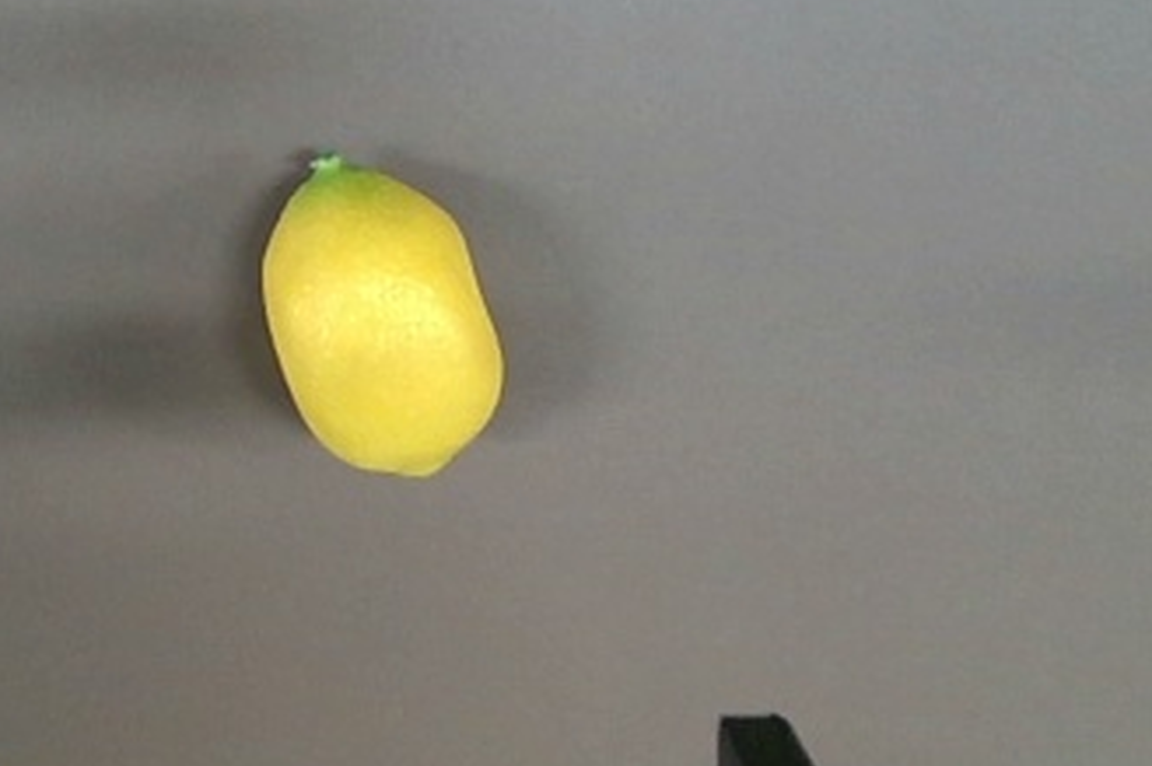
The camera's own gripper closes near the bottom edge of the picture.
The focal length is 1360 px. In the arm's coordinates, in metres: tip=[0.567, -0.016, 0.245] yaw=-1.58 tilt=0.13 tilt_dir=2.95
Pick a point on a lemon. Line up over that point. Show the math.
Lemon: at (379, 323)
Spot straight below the gripper: (378, 293)
Gap right in the image: about 0.000 m
Gap up in the image: about -0.008 m
Image right, in the arm's axes = (cos(yaw), sin(yaw)) = (cos(-1.58), sin(-1.58)) = (-0.009, -1.000)
Image up, in the arm's axes = (-sin(yaw), cos(yaw)) = (1.000, -0.009)
Move = gap right * image right + gap up * image up = 0.000 * (-0.009, -1.000) + (-0.008) * (1.000, -0.009) = (-0.008, 0.000) m
New position = tip + move = (0.567, -0.016) + (-0.008, 0.000) = (0.559, -0.016) m
Length of the move = sqrt((-0.008)^2 + 0.000^2) = 0.008 m
Lined up to begin with (within 0.02 m)? 0.008 < 0.02, so yes
